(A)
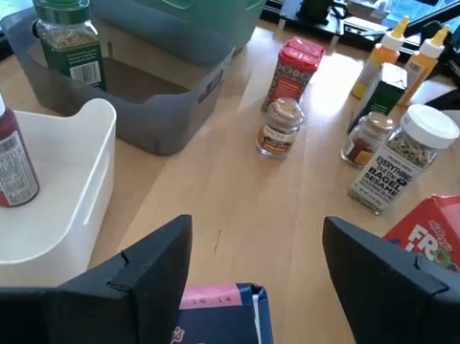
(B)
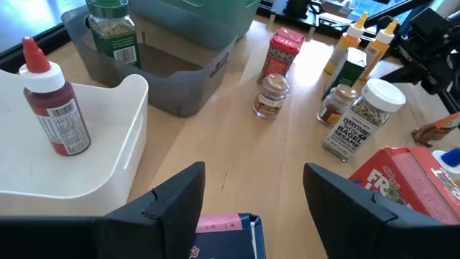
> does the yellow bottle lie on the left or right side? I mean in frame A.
right
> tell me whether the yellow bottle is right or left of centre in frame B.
right
